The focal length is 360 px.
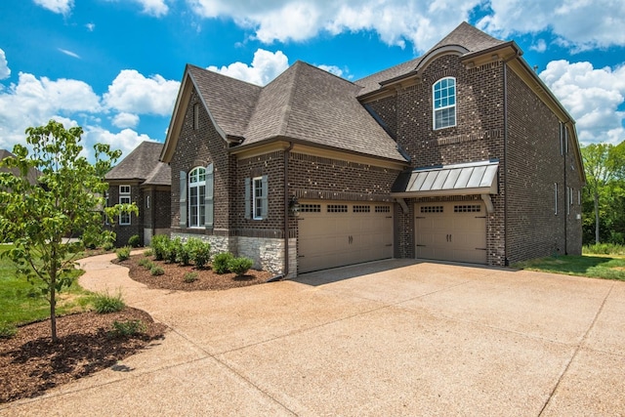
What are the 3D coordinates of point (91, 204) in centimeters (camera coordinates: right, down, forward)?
(-327, -6, 531)

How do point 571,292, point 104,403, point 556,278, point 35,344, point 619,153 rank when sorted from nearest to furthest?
point 104,403 → point 35,344 → point 571,292 → point 556,278 → point 619,153

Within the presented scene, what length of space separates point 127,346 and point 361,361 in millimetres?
3353

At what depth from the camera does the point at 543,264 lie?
1297 centimetres

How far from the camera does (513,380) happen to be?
412 centimetres

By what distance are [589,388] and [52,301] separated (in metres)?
6.99

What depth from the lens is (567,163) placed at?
66.7ft

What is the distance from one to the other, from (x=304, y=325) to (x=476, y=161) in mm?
9750

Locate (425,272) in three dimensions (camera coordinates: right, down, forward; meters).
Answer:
(3.53, 2.01, 11.23)

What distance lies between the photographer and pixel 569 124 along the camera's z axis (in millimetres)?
20250

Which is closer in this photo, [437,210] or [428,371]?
[428,371]

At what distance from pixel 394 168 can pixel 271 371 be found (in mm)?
11205

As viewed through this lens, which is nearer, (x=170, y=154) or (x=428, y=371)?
(x=428, y=371)

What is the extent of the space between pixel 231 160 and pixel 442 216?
26.7 feet

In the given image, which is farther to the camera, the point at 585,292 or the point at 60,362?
the point at 585,292

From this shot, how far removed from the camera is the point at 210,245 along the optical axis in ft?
42.1

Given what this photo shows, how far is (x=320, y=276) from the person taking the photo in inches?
420

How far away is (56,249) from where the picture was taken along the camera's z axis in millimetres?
5062

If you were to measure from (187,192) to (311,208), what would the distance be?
20.2 ft

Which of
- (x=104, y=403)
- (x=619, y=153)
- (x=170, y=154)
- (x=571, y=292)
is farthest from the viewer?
(x=619, y=153)

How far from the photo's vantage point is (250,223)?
11773mm

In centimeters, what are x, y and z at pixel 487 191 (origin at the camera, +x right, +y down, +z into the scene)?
(570, -54, 1168)

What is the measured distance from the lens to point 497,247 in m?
12.4
